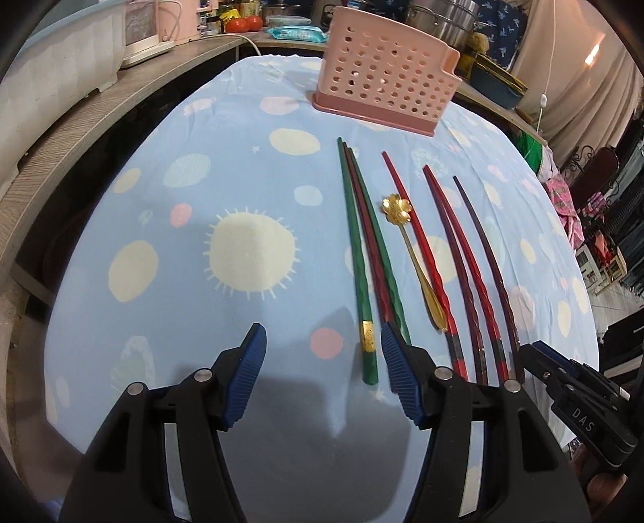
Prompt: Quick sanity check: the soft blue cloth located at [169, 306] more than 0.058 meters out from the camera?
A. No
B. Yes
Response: B

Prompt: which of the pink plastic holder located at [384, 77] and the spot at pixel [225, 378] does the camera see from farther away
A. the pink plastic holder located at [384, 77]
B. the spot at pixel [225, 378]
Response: A

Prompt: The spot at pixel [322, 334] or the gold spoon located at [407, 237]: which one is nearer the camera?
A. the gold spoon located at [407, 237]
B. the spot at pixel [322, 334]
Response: B

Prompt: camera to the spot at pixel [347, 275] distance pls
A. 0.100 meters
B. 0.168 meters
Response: B

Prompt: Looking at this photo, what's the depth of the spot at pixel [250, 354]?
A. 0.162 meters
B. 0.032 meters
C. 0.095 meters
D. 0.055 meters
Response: C

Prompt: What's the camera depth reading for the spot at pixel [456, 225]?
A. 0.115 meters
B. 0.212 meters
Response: B

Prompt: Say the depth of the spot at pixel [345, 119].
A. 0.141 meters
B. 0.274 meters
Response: B

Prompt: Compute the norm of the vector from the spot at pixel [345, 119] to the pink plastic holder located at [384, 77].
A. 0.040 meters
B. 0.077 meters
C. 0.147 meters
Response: B

